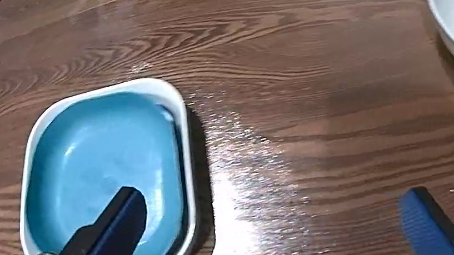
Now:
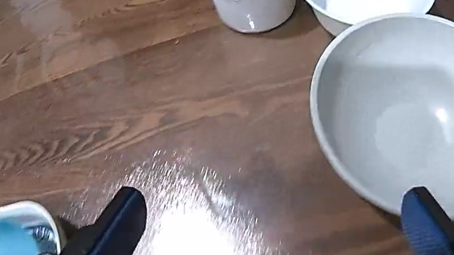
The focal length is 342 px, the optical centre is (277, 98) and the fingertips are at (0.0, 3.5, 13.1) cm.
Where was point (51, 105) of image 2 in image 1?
[156, 9]
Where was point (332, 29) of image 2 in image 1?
out of view
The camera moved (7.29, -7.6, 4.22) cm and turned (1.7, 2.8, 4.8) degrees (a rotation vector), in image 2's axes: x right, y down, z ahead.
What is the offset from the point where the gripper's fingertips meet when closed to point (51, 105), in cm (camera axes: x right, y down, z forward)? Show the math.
Same point in image 1: (156, 9)
Lens distortion: too large to triangulate
Depth by eye ≈ 27.6 cm
Right of the camera ≈ -21.7 cm
Down from the camera ≈ 0.6 cm
From the fingertips = (right, down, depth) - fingertips = (-21.7, 0.6, 27.6) - (0.0, 3.5, 13.1) = (-21.7, -2.9, 14.5) cm
If I closed now, would that point be between the fingertips? no
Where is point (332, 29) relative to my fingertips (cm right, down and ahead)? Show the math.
Same point in image 1: out of view, so can't triangulate
Depth by eye ≈ 26.4 cm
Right of the camera ≈ 4.3 cm
Down from the camera ≈ -5.5 cm
From the fingertips = (right, down, depth) - fingertips = (4.3, -5.5, 26.4) - (0.0, 3.5, 13.1) = (4.3, -9.0, 13.3) cm
If I closed now, would that point be between the fingertips? no
